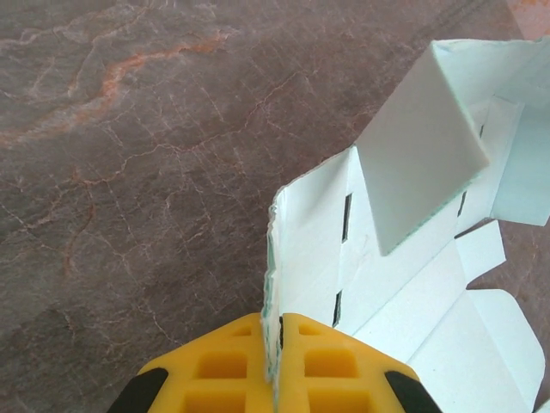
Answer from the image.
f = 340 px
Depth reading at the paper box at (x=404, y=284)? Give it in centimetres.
20.1 cm.

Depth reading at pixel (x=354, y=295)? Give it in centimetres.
15.4 cm.

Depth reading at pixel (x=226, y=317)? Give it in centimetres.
15.2 cm.

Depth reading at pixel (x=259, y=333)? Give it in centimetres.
8.0 cm.

